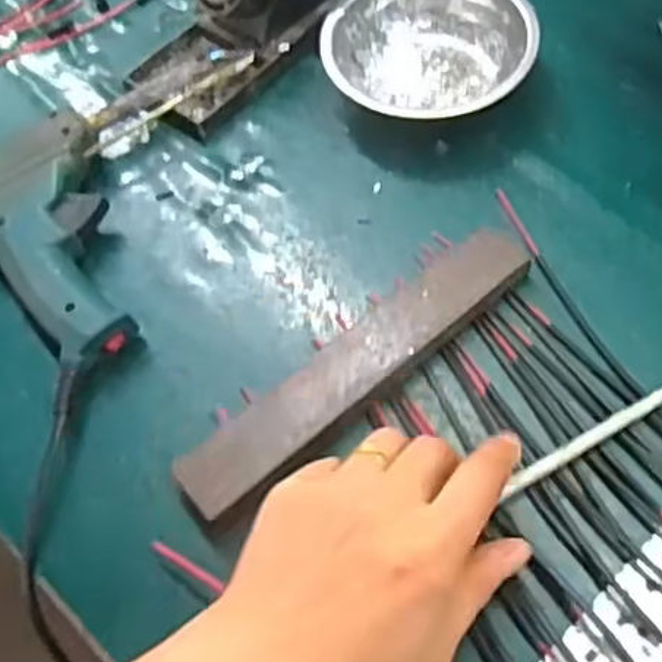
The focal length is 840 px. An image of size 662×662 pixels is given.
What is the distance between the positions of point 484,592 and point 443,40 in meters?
0.349

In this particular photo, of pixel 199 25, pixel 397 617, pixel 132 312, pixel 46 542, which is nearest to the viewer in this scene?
pixel 397 617

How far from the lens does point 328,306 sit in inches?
17.77

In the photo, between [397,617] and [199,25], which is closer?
[397,617]

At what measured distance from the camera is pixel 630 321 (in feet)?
1.384

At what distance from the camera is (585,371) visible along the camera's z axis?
414 mm

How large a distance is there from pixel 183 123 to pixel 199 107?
1.4 cm

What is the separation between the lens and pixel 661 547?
1.213 ft

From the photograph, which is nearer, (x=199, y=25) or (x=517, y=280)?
(x=517, y=280)

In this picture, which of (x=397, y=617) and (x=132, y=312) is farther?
(x=132, y=312)

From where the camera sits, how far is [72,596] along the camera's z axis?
1.342 feet

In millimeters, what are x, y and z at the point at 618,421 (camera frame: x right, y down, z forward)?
(138, 43, 394)

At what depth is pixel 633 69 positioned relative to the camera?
504 mm

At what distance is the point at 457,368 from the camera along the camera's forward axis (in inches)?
16.83

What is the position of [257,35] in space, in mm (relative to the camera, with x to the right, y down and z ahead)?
(-46, -186, 528)

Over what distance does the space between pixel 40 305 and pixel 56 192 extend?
0.070 meters

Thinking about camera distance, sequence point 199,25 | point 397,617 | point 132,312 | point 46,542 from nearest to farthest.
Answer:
point 397,617
point 46,542
point 132,312
point 199,25

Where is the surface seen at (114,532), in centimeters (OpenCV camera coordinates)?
(-9.5, 8.9, 41.8)

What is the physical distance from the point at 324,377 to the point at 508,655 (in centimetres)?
14.8

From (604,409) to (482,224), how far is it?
0.125 m

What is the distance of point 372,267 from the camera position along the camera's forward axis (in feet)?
1.521

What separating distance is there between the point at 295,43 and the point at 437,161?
0.418 feet

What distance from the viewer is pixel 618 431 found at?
1.287 feet
